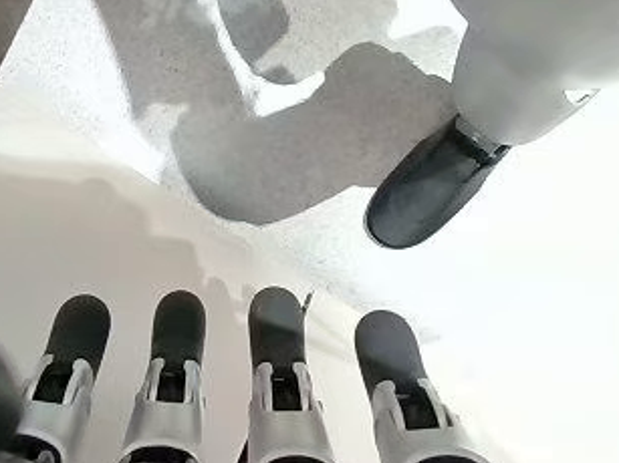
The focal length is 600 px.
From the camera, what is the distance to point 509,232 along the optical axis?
0.587 meters

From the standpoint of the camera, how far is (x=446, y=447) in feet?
0.317

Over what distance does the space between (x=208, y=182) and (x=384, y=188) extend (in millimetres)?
162

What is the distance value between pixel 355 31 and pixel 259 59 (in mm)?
87

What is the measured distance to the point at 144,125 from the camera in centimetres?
59.3

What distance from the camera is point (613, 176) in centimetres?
58.2

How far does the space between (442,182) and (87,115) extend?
34.0cm

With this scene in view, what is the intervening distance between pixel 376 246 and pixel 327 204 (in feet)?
0.196

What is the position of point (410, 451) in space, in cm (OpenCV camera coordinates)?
(1.6, 3.5, 9.6)

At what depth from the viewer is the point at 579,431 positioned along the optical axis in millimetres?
587

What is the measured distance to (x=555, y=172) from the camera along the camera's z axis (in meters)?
0.585

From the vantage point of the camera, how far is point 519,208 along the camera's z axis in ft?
1.924

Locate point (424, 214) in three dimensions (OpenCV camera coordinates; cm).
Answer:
(9.6, -1.3, 56.3)

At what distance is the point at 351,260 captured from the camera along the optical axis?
1.939ft

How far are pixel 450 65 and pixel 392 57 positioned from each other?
49 millimetres

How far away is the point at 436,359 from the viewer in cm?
58.8

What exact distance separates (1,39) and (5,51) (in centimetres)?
1.3

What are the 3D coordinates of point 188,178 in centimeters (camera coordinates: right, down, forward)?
(-11.8, -5.3, 59.2)
